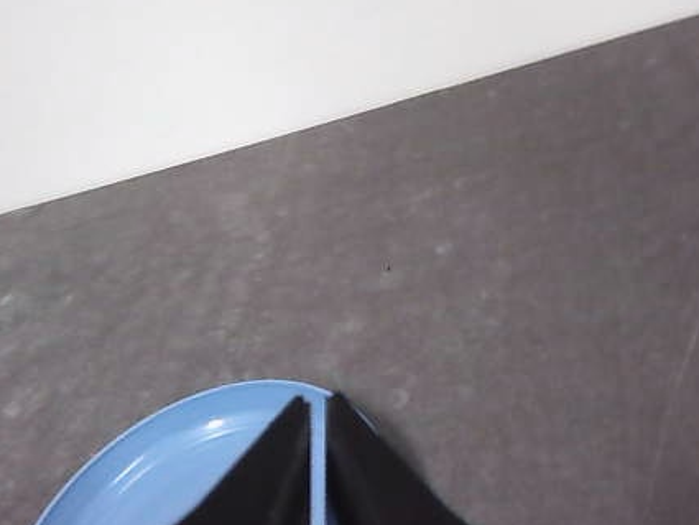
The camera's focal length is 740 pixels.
1. Work out whether point (606, 183) or point (125, 461) is the more distant one.
(1) point (125, 461)
(2) point (606, 183)
2
2. I want to know how far point (171, 270) is from the camera.
(1) 29.2 centimeters
(2) 6.6 centimeters
(3) 61.6 centimeters
(4) 13.9 centimeters
3
3. From where this photo was taken, how far away is point (451, 186)?
(1) 58.6 centimeters
(2) 27.1 centimeters
1
4. What's the distance to point (551, 262) from the camera position?
(1) 26.3 centimeters
(2) 85.0 centimeters
(3) 152.9 centimeters
(4) 47.2 centimeters
4
5. More than 120 centimeters between the camera and point (634, 178)?
(1) Yes
(2) No
2
